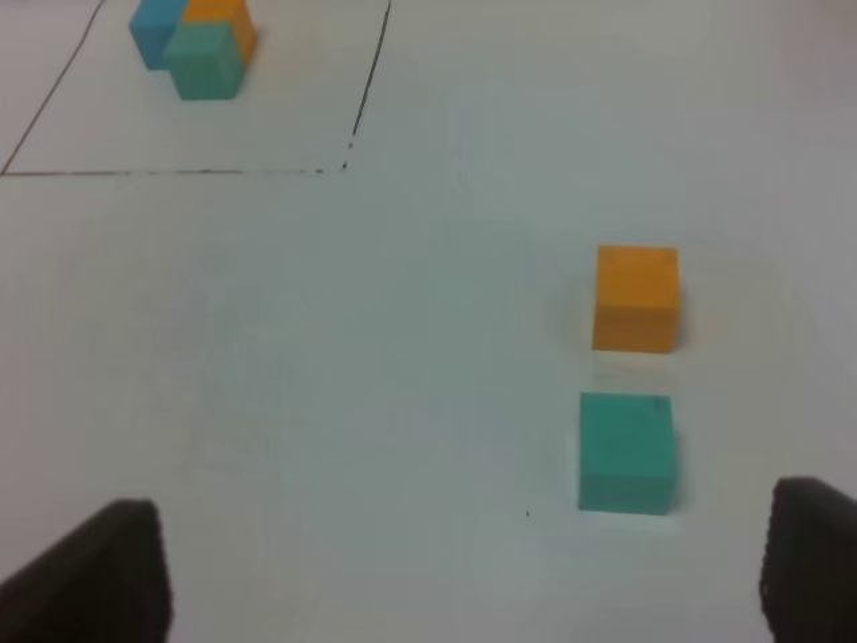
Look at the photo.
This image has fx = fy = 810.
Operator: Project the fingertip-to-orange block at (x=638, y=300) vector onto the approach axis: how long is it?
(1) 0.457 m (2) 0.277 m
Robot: 2
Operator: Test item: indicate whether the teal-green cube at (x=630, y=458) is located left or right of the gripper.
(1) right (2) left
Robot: 1
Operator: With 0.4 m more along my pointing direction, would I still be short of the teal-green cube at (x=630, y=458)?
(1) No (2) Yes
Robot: 1
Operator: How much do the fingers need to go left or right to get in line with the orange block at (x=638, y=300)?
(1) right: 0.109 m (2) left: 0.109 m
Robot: 1
